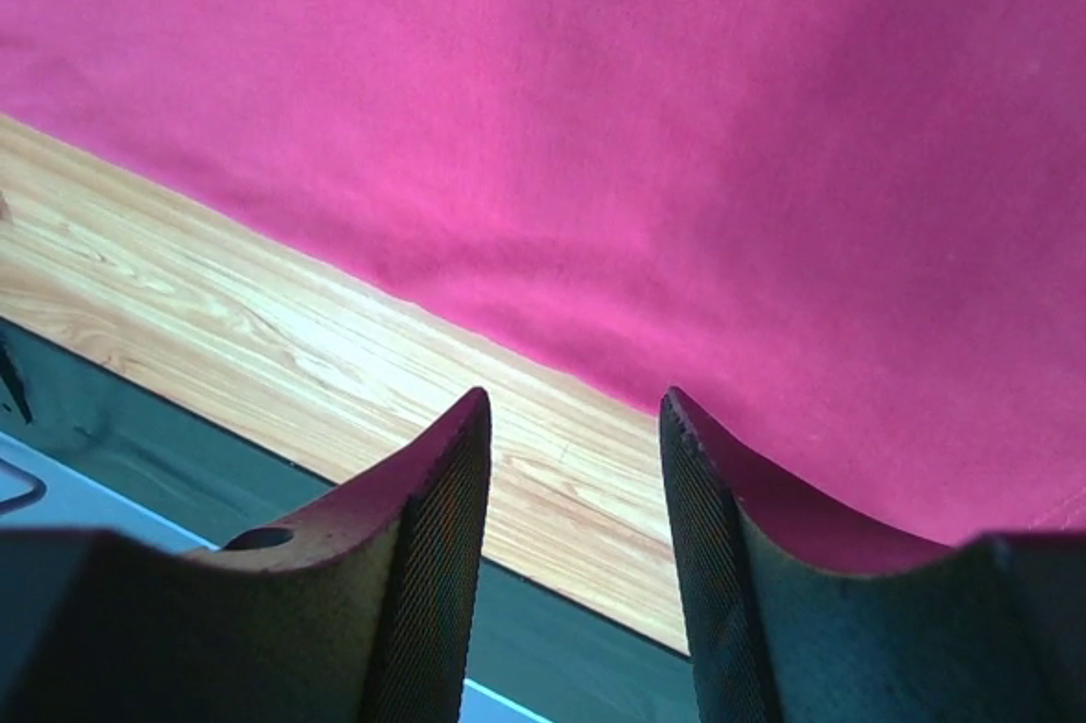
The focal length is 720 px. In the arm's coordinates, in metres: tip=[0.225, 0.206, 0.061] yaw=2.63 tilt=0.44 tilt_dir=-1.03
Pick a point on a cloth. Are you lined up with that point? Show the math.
Cloth: at (797, 144)
Spot straight below the gripper: (648, 282)
Offset right in the picture ≈ 0.031 m
Offset up in the picture ≈ 0.044 m
Picture right, in the arm's axes = (cos(yaw), sin(yaw)) = (cos(2.63), sin(2.63)) = (-0.872, 0.490)
Picture up, in the arm's axes = (-sin(yaw), cos(yaw)) = (-0.490, -0.872)
Move = offset right · picture right + offset up · picture up = 0.031 · (-0.872, 0.490) + 0.044 · (-0.490, -0.872) = (-0.049, -0.023) m
New position = tip + move = (0.225, 0.206) + (-0.049, -0.023) = (0.176, 0.183) m
Length of the move = √((-0.049)² + (-0.023)²) = 0.054 m
Lined up (within 0.02 m)? 0.054 ≥ 0.02, so no
